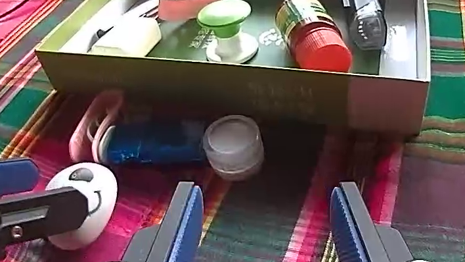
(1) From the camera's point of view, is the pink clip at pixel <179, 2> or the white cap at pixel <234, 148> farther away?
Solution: The pink clip.
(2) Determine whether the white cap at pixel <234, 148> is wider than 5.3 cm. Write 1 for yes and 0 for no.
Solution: 0
